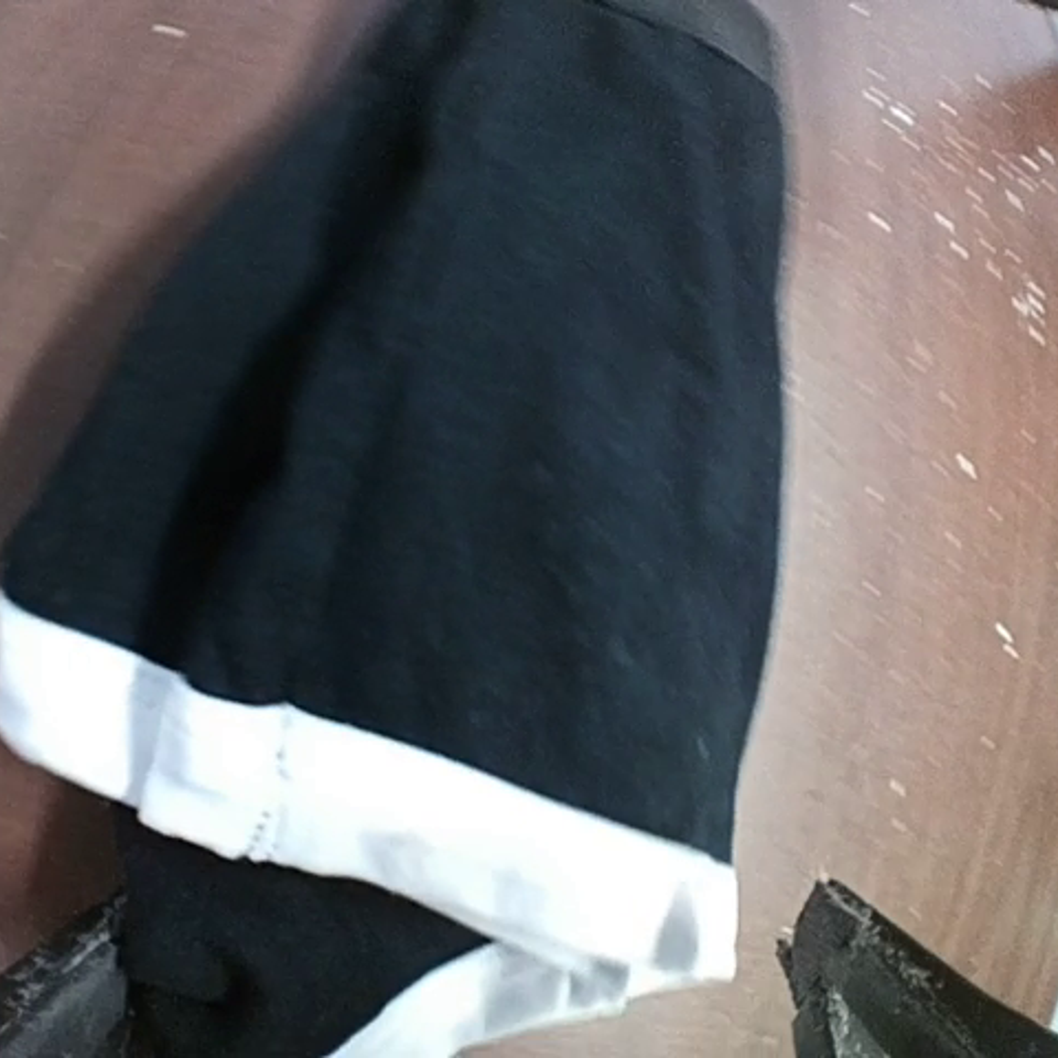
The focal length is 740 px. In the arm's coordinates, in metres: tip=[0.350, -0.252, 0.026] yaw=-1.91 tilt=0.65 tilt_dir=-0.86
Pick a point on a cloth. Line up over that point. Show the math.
Cloth: pixel (384, 594)
Where the gripper would land: (484, 936)
Gap right in the picture ≈ -0.015 m
Gap up in the picture ≈ 0.047 m
Picture right, in the arm's axes = (cos(yaw), sin(yaw)) = (cos(-1.91), sin(-1.91)) = (-0.333, -0.943)
Picture up, in the arm's axes = (-sin(yaw), cos(yaw)) = (0.943, -0.333)
Move = gap right × picture right + gap up × picture up = -0.015 × (-0.333, -0.943) + 0.047 × (0.943, -0.333) = (0.049, -0.002) m
Goal = tip + move = (0.350, -0.252) + (0.049, -0.002) = (0.399, -0.254) m
Length of the move = √(0.049² + (-0.002)²) = 0.049 m
Lined up to begin with (within 0.02 m)? 0.049 ≥ 0.02, so no
